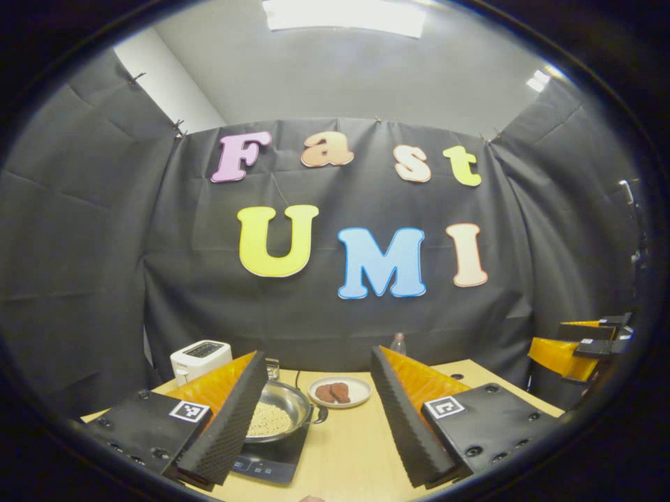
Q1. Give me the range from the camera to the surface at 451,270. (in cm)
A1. 85.4 cm

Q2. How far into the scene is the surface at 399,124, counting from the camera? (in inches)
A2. 40.7 in

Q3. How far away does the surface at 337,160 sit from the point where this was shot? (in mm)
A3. 968 mm

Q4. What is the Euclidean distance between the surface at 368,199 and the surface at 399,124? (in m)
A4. 0.611 m

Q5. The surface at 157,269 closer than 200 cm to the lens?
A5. yes

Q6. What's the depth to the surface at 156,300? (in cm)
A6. 76.7 cm

